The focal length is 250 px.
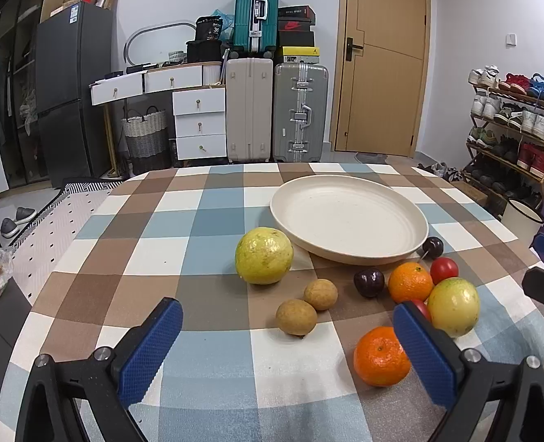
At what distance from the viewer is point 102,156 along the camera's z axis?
159.4 centimetres

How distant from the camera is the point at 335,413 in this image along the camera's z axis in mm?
121

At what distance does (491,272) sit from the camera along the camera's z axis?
22.1 cm

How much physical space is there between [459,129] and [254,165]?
81.36 inches

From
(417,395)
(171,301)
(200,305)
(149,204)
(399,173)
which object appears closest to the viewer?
(171,301)

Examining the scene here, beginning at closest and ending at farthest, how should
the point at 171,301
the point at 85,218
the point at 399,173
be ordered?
the point at 171,301
the point at 399,173
the point at 85,218

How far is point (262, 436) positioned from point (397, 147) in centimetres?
260.6

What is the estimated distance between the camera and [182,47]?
1.536 meters

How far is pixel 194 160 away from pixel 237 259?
1664 mm

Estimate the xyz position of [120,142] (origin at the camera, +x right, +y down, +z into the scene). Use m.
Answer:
(-1.182, -0.612, 1.638)

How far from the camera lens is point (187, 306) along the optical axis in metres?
0.198

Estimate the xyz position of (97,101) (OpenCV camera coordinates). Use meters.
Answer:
(-1.202, -0.814, 1.273)

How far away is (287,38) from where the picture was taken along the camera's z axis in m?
1.367

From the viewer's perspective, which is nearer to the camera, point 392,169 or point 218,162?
point 392,169

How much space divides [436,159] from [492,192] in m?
0.997

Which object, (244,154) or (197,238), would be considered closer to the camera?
(197,238)

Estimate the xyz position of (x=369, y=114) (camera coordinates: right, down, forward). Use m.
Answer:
(0.872, -0.980, 2.034)

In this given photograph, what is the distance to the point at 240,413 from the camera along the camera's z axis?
12.2cm

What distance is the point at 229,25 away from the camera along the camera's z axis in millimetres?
1306

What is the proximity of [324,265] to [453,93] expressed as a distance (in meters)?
2.331

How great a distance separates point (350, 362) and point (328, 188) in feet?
0.888

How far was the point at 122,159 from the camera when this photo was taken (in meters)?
1.688

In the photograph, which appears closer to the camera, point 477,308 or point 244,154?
point 477,308
